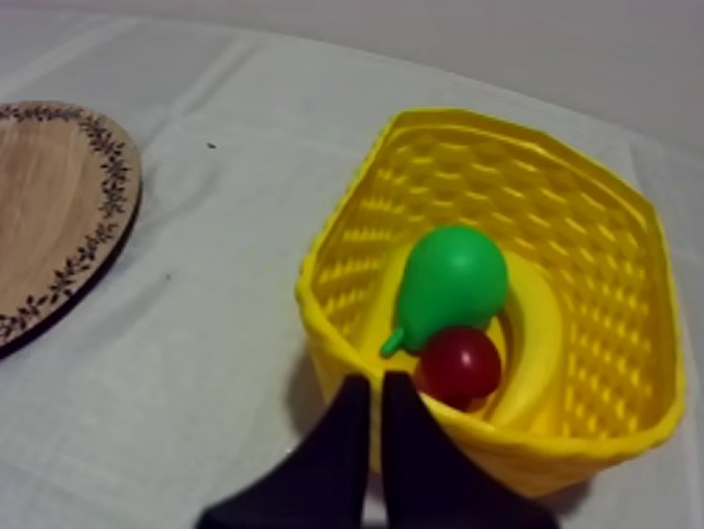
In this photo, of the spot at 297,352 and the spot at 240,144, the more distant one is the spot at 240,144.
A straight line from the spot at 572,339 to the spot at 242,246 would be 226 mm long.
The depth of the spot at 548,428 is 284 mm.
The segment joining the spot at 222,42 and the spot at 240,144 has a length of 213 mm.
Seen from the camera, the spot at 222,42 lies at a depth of 585 mm.
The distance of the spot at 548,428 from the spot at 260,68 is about 452 mm.
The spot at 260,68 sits 550 mm from the camera.
